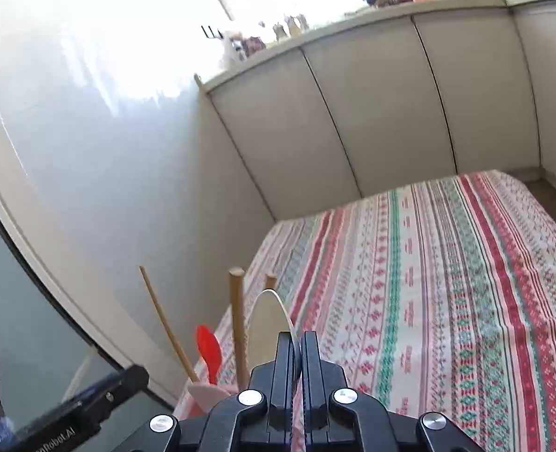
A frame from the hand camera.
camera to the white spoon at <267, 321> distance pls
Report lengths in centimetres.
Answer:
13.1
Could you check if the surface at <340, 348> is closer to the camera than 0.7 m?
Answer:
Yes
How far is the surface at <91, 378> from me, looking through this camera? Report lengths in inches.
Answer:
13.0
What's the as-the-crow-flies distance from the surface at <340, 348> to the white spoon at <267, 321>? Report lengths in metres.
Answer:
0.246
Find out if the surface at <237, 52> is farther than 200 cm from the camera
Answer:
No
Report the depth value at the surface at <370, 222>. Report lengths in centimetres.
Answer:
54.6
